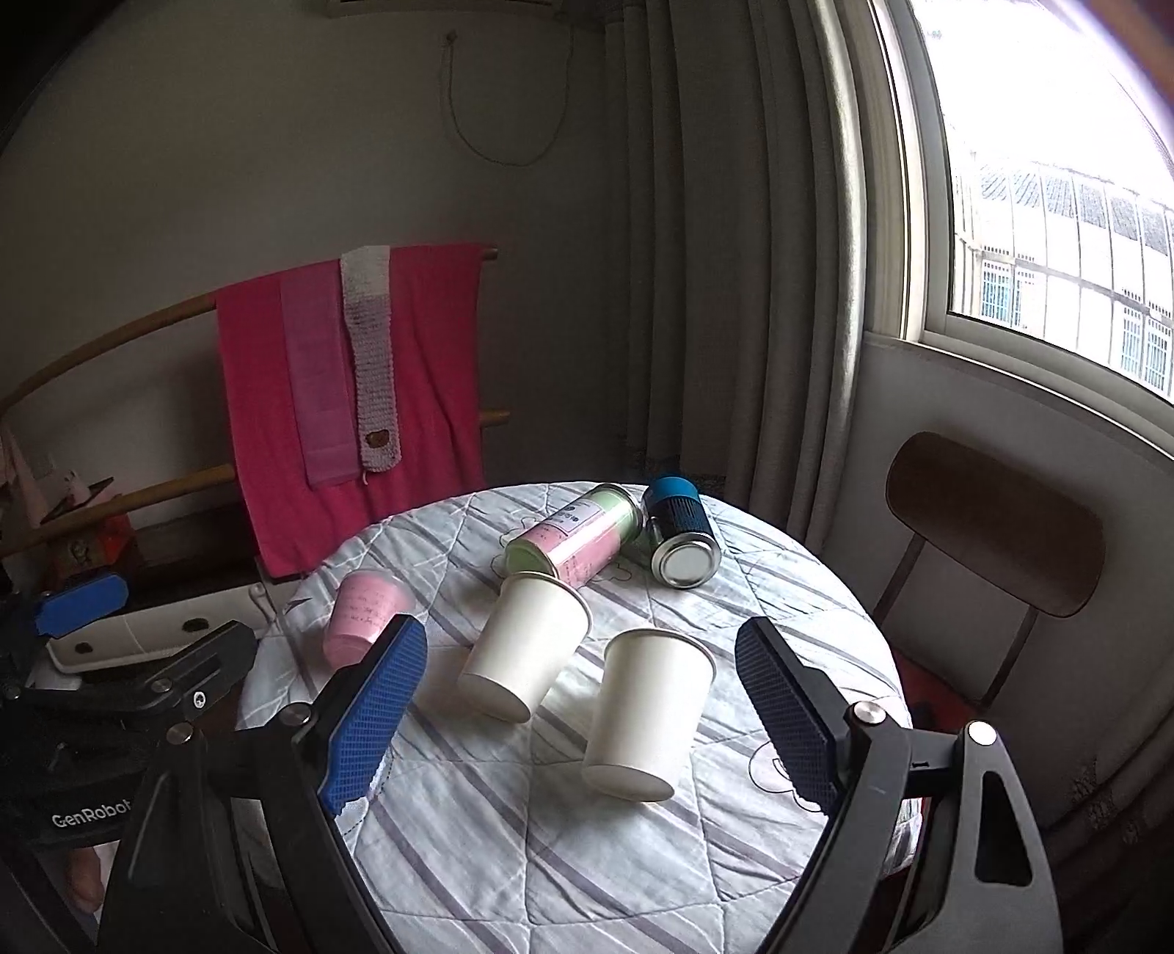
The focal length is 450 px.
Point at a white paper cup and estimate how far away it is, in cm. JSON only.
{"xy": [658, 674], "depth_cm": 23.7}
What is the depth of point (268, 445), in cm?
95.2
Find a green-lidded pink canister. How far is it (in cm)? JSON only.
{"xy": [580, 538], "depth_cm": 38.7}
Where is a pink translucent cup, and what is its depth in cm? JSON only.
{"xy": [373, 597], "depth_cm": 31.2}
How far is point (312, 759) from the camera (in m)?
0.06
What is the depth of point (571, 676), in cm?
31.3
